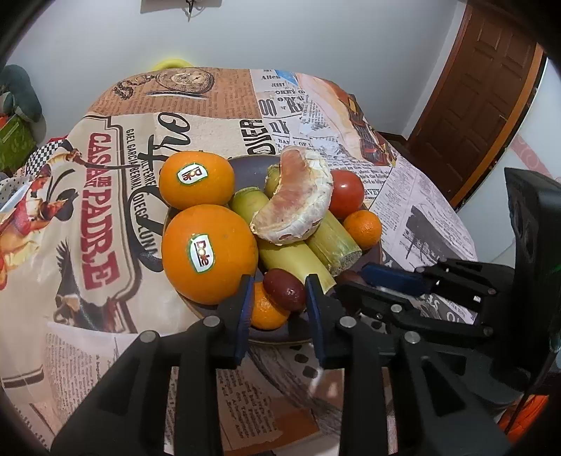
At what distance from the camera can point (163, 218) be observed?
0.587 ft

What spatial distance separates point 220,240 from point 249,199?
0.199ft

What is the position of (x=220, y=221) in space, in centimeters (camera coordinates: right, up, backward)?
(-3.6, 0.3, -12.5)

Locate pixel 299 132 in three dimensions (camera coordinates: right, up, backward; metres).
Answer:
(0.031, 0.162, -0.347)

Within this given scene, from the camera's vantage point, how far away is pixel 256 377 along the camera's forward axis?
0.388 feet

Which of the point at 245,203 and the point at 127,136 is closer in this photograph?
the point at 245,203

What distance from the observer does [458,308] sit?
0.184 metres

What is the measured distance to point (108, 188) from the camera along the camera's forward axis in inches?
7.40

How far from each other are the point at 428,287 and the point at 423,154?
2161mm

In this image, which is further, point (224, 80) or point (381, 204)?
point (224, 80)

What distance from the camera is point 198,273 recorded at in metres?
0.109

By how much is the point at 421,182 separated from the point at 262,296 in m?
0.350

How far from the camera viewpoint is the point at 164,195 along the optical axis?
0.142 metres

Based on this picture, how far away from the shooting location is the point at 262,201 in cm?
17.1

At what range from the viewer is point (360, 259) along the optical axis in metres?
0.185

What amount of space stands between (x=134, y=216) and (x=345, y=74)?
1.551 metres

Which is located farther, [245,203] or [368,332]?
[245,203]

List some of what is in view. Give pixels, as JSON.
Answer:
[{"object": "brown panelled wooden door", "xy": [480, 105]}]
